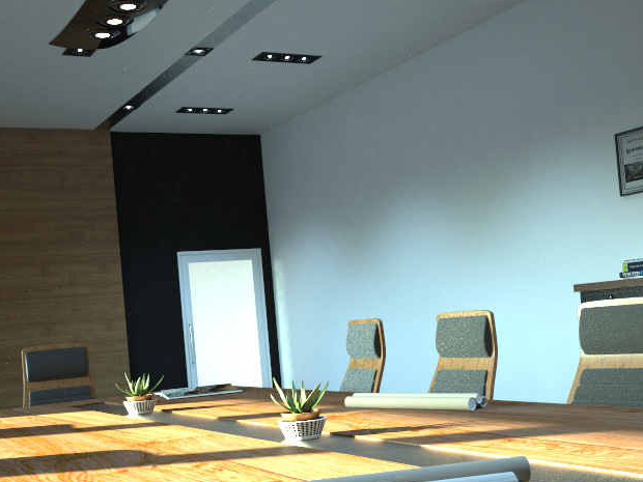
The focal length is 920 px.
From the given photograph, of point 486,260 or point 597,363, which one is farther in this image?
point 486,260

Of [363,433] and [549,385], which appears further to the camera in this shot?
[549,385]

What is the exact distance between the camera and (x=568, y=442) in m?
2.19

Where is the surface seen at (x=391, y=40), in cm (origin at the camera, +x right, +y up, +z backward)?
(66, 189, -889)

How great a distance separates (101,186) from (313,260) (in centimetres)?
279

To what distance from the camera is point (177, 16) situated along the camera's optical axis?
25.1 feet

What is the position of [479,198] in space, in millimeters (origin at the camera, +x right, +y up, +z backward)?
(1475, 391, -8679)

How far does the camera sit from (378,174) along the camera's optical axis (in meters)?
10.2

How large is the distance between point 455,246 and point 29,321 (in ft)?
16.8

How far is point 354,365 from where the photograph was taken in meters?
4.96

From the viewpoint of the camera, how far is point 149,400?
13.0 ft

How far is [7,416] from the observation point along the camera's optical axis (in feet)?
14.5

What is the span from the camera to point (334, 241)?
11015 millimetres

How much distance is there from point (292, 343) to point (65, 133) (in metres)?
3.90

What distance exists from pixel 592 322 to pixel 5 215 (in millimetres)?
8629

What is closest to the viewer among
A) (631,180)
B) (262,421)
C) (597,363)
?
(262,421)

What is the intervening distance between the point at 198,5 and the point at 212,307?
17.5ft

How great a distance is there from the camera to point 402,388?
986cm

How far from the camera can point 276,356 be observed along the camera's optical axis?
12.4 m

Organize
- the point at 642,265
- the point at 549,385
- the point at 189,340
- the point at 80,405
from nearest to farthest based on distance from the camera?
1. the point at 80,405
2. the point at 642,265
3. the point at 549,385
4. the point at 189,340

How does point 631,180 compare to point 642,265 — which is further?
point 631,180

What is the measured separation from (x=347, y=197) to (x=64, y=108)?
3.33 m

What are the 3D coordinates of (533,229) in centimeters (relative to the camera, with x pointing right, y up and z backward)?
(184, 9, -807)
